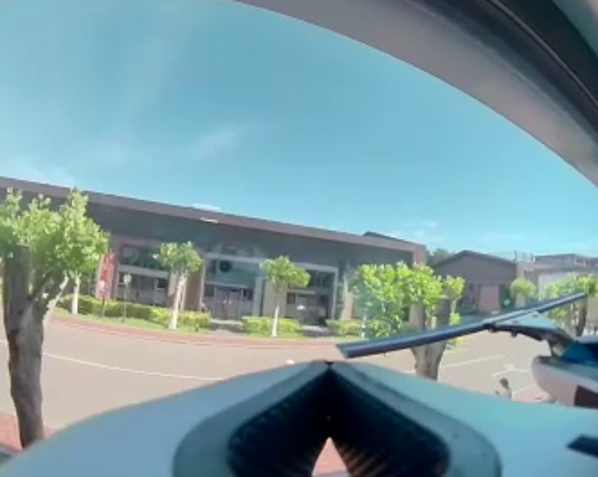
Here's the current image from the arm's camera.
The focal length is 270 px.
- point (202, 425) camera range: 6.1 centimetres.
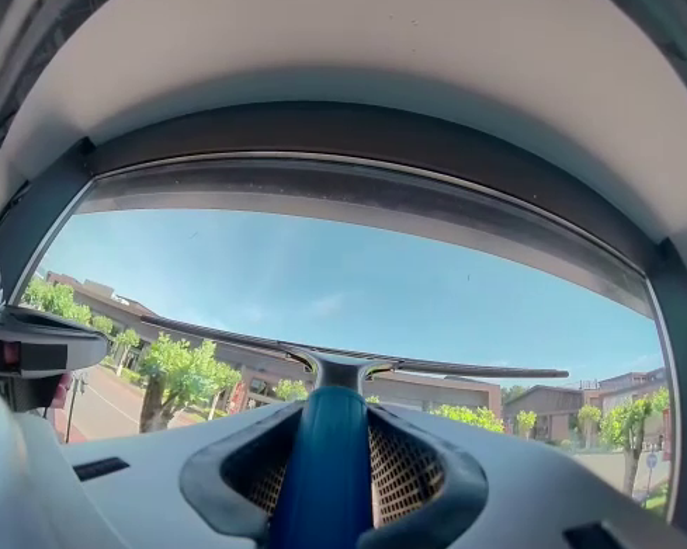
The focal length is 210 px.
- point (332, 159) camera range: 33.7 centimetres.
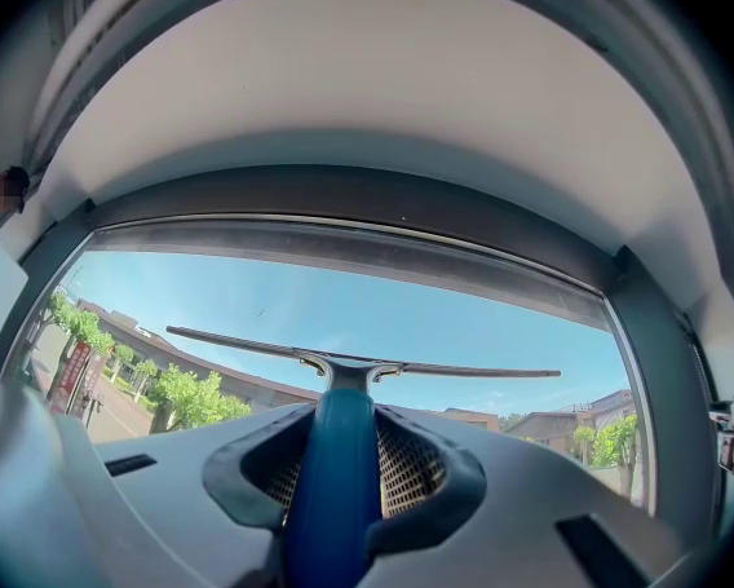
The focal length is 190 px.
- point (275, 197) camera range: 29.9 centimetres.
